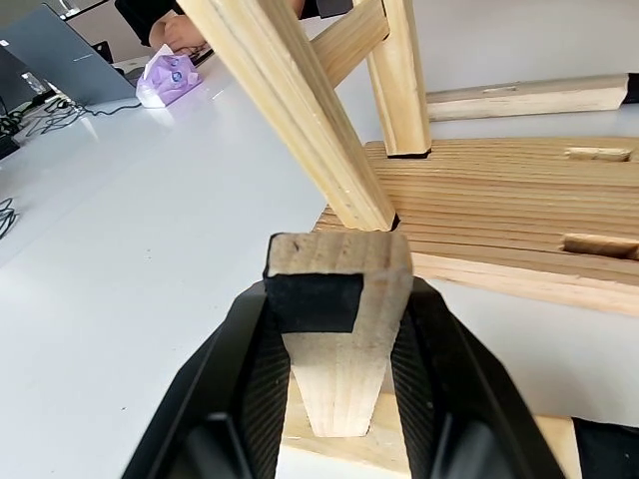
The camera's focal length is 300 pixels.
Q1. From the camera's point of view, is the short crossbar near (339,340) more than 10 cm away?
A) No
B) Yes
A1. A) No

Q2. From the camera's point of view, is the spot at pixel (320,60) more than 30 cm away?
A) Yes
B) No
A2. B) No

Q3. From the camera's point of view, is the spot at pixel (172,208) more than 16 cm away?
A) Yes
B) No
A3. A) Yes

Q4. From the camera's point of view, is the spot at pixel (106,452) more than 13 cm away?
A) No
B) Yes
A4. B) Yes

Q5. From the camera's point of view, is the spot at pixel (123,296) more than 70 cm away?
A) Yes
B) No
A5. B) No

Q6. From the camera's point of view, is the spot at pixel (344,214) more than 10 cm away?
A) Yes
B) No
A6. A) Yes

